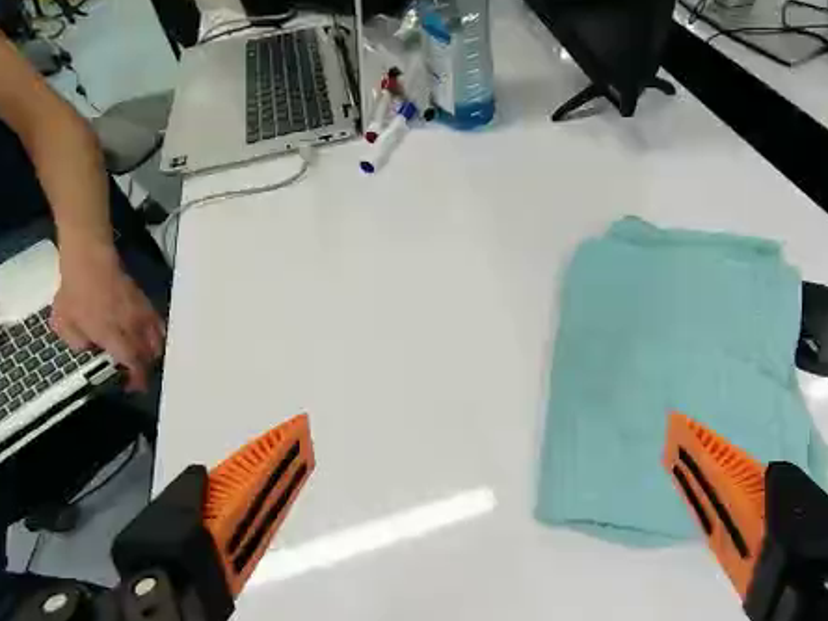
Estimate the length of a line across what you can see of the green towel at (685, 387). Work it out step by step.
True size ~ 16.5 cm
Opposite edges: (551, 372), (802, 400)
Size in the image = sqrt((802 - 551)**2 + (400 - 372)**2) = 253 px
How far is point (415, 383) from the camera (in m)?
0.332
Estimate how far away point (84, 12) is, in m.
2.849
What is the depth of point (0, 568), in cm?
53.0
